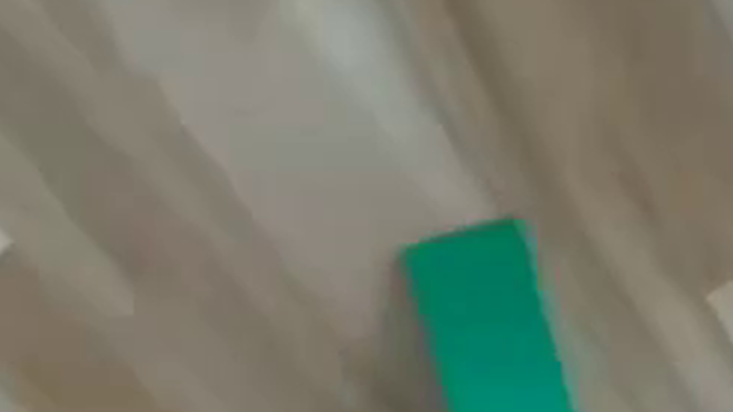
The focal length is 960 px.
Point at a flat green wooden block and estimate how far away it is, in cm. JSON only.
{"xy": [494, 351], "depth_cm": 25.6}
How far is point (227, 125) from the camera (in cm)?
22.0
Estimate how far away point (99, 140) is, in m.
0.219
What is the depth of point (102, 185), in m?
0.224
